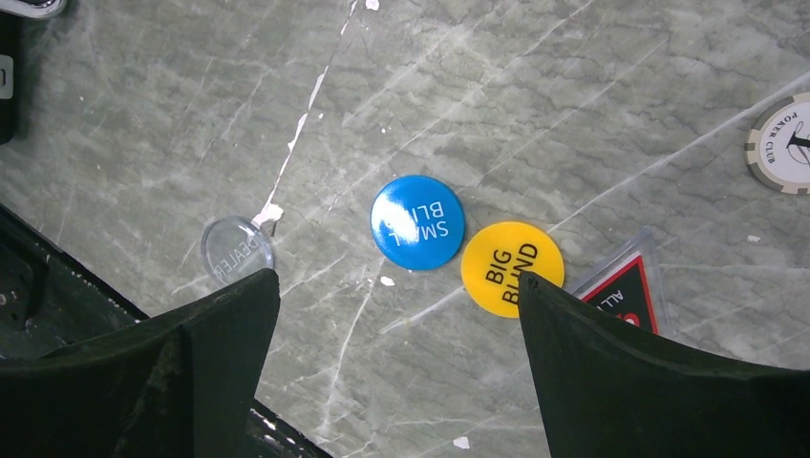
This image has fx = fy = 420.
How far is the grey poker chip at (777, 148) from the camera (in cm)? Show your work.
Real span ~ 3.5 cm
Edge pixels: (777, 102), (777, 190)
Apparent span = 190 - 102 = 88 px
Depth = focal length * real span / apparent span = 420 * 3.5 / 88 = 16.7 cm
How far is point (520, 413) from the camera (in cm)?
22.7
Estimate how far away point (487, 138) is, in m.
0.199
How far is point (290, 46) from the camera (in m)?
0.217
